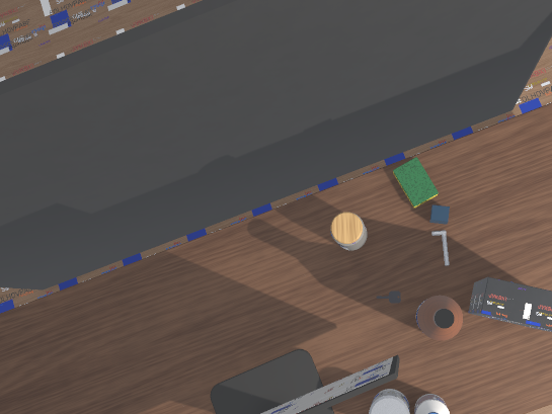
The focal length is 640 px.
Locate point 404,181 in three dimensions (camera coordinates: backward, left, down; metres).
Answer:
(-1.276, -0.260, -0.051)

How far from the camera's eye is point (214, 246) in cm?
136.0

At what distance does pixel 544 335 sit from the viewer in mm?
1201

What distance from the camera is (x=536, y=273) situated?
4.008ft

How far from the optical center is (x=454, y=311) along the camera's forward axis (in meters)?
1.033

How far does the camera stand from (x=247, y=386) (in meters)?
1.289

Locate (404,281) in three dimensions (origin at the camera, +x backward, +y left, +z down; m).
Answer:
(-1.270, -0.258, 0.151)

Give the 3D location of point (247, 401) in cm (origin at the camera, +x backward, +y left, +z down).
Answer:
(-128.4, 5.5, 38.6)

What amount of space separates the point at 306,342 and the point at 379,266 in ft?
0.695

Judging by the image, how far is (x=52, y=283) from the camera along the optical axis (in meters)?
2.237

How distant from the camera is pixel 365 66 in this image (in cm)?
130.4

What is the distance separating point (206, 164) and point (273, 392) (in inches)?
22.77

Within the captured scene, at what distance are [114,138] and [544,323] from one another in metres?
0.840

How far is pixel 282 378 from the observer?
4.194ft

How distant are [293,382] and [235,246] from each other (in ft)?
0.985

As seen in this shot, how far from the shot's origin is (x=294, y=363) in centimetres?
127.8
